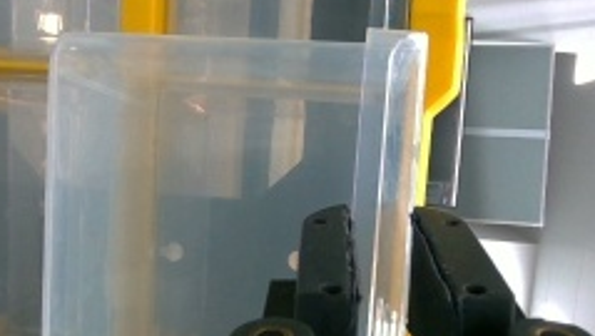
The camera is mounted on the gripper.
Would the spot at pixel [8, 78] be farther from the viewpoint than the spot at pixel [506, 115]?
Answer: No
Would the spot at pixel [563, 93] be farther from the viewpoint than the spot at pixel [541, 133]?
Answer: Yes
Would the spot at pixel [556, 267] be farther from the viewpoint than the spot at pixel [429, 8]?
Answer: Yes
